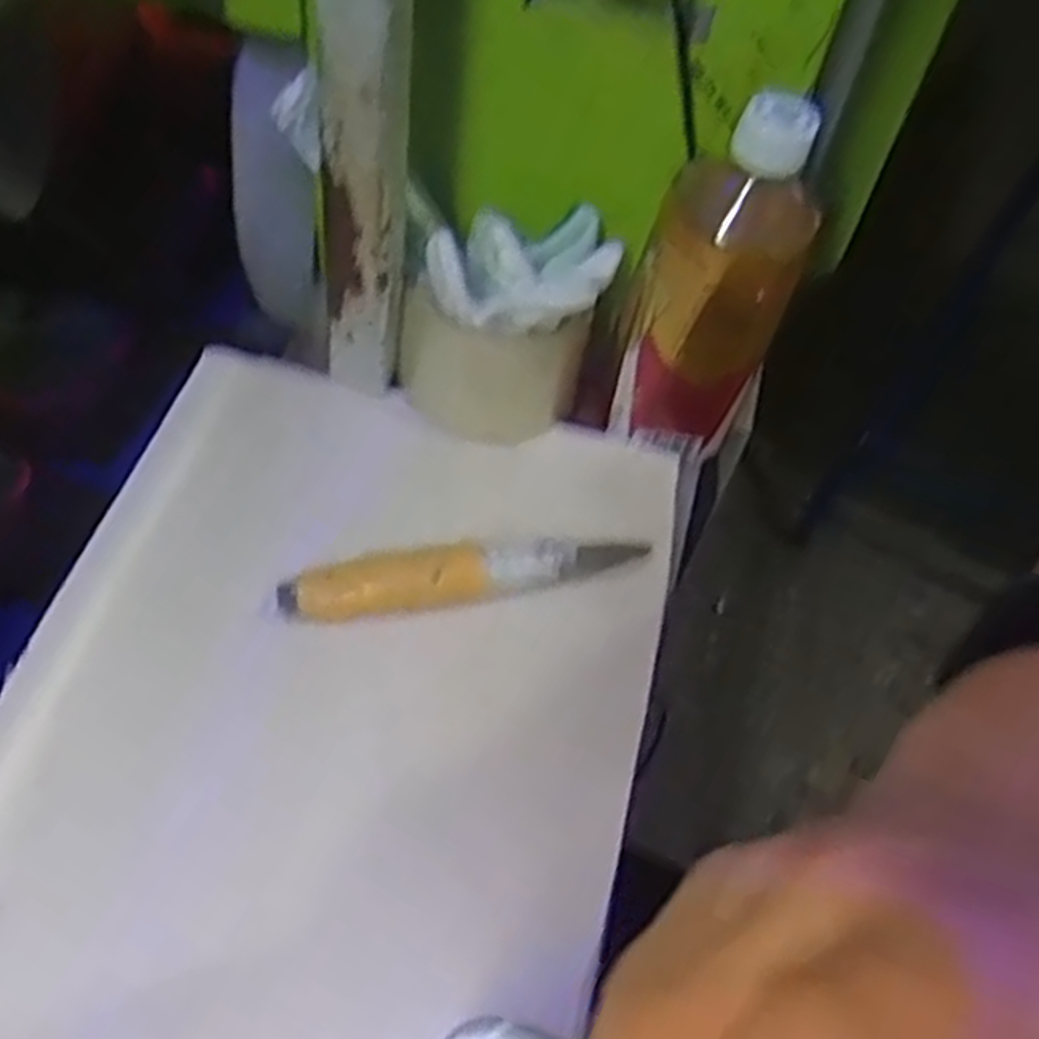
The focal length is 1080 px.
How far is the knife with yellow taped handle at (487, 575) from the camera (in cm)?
47.7
